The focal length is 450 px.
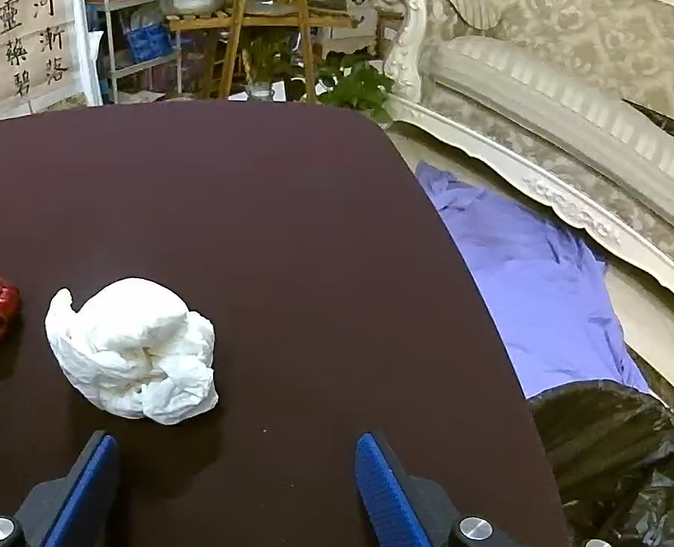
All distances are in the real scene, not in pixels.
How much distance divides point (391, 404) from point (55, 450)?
0.107 m

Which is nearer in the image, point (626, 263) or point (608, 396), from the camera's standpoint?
point (608, 396)

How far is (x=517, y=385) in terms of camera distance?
15.9cm

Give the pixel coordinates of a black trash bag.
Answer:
(642, 484)

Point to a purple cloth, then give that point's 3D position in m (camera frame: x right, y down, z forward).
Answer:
(532, 279), at (0.566, 0.003, 1.222)

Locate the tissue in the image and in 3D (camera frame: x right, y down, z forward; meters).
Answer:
(135, 360), at (-0.052, 0.022, 0.108)

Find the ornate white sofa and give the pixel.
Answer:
[606, 95]

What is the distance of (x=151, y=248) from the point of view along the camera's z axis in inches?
6.95

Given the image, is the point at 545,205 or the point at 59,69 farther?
the point at 545,205

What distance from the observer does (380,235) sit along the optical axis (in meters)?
0.209

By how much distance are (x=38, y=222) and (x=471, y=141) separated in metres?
1.513

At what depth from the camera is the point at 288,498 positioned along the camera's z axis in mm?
114

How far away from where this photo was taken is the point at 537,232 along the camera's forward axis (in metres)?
1.402

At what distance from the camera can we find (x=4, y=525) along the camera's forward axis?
0.055m

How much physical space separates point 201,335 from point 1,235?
0.131 m

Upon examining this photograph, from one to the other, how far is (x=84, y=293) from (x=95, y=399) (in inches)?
2.26

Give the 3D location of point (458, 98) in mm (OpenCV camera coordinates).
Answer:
(439, -606, 1458)

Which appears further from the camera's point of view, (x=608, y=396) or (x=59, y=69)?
(x=59, y=69)

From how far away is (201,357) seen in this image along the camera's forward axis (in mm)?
120

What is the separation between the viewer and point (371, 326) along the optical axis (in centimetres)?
16.7

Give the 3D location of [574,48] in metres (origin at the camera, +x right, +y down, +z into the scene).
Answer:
(1.040, -0.950, 1.550)
